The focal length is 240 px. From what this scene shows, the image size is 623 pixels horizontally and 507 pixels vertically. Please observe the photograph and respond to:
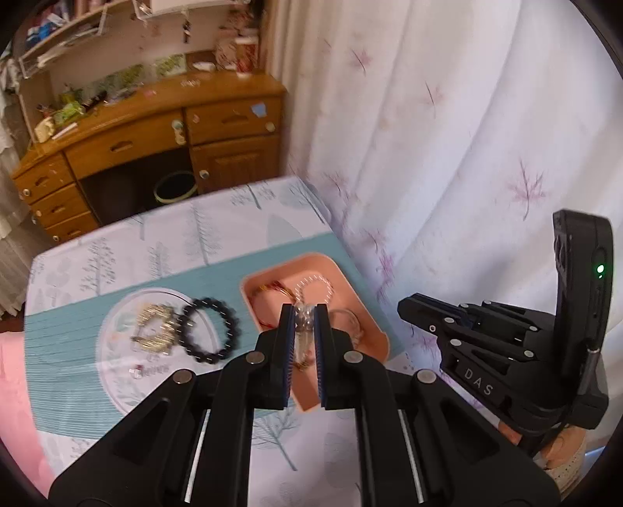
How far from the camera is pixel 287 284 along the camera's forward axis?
0.345m

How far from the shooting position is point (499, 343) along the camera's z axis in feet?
0.291

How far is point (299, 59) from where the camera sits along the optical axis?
1.976 ft

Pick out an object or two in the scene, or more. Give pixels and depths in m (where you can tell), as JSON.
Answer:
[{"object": "black bead bracelet", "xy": [208, 332]}, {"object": "plate", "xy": [113, 382]}, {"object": "pearl-and-gold chain", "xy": [303, 332]}, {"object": "pink tray", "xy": [366, 312], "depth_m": 0.285}]

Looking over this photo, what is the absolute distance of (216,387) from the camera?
66mm

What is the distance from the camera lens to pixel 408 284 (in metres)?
0.415

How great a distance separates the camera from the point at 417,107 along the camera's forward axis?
0.310 m

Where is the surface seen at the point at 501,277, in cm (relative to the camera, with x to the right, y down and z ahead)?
(26.7, 4.3, 24.2)

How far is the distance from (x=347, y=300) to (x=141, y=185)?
2.906ft

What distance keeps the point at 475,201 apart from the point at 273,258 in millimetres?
311

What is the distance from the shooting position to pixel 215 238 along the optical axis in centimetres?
37.9

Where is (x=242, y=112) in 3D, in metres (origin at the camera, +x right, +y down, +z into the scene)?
(-0.216, -0.462, 0.715)

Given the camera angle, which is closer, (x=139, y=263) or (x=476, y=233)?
(x=476, y=233)

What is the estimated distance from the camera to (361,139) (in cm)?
48.1

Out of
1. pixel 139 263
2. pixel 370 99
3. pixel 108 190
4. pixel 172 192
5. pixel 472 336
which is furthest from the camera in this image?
pixel 172 192

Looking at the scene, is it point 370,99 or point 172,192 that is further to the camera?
point 172,192

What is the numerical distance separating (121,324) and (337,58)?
66.2 cm
